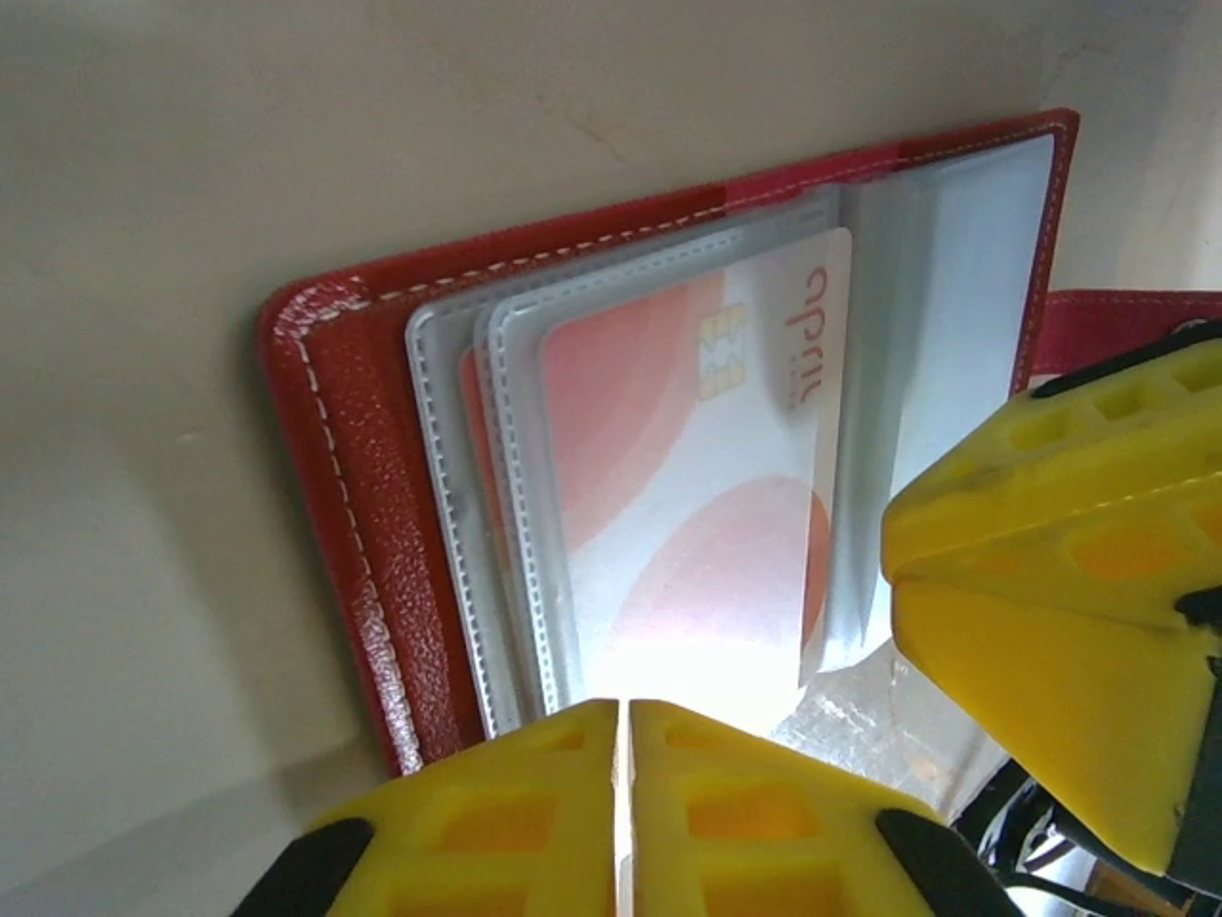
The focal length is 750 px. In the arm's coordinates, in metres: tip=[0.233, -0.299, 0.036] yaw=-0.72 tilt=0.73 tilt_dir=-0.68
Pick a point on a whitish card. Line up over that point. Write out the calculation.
Whitish card: pixel (697, 518)
Where the gripper would land: (577, 698)
Error right in the image ~ 0.022 m
Error up in the image ~ 0.019 m
Image right, in the arm's axes = (cos(yaw), sin(yaw)) = (cos(-0.72), sin(-0.72)) = (0.752, -0.659)
Image up, in the arm's axes = (-sin(yaw), cos(yaw)) = (0.659, 0.752)
Move = error right * image right + error up * image up = 0.022 * (0.752, -0.659) + 0.019 * (0.659, 0.752) = (0.029, 0.000) m
New position = tip + move = (0.233, -0.299) + (0.029, 0.000) = (0.262, -0.299) m
Length of the move = sqrt(0.029**2 + 0.000**2) = 0.029 m
Lined up before moving (within 0.02 m)? 0.029 >= 0.02, so no
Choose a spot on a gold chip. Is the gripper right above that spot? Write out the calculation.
Gold chip: pixel (724, 348)
Where the gripper would land: (577, 698)
Error right in the image ~ 0.025 m
Error up in the image ~ 0.042 m
Image right, in the arm's axes = (cos(yaw), sin(yaw)) = (cos(-0.72), sin(-0.72)) = (0.752, -0.659)
Image up, in the arm's axes = (-sin(yaw), cos(yaw)) = (0.659, 0.752)
Move = error right * image right + error up * image up = 0.025 * (0.752, -0.659) + 0.042 * (0.659, 0.752) = (0.046, 0.015) m
New position = tip + move = (0.233, -0.299) + (0.046, 0.015) = (0.279, -0.284) m
Length of the move = sqrt(0.046**2 + 0.015**2) = 0.048 m
Lined up (within 0.02 m)? 0.048 >= 0.02, so no
